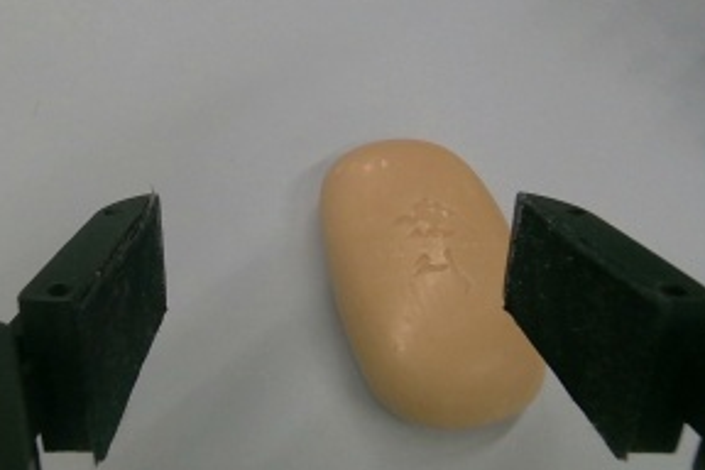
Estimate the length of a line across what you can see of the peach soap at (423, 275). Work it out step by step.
Real size ≈ 8.8 cm
Opposite edges: (389, 140), (463, 427)
Size in pixels = √((463 - 389)² + (427 - 140)²) = 296 px
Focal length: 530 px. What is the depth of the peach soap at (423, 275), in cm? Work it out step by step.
Depth = focal length · real size / size in pixels = 530 · 8.8 / 296 = 15.8 cm
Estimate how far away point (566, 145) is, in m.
0.203
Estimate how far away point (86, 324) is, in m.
0.069
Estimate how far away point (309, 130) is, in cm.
20.4
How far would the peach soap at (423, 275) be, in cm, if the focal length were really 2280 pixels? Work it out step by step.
Depth = focal length · real size / size in pixels = 2280 · 8.8 / 296 = 67.8 cm
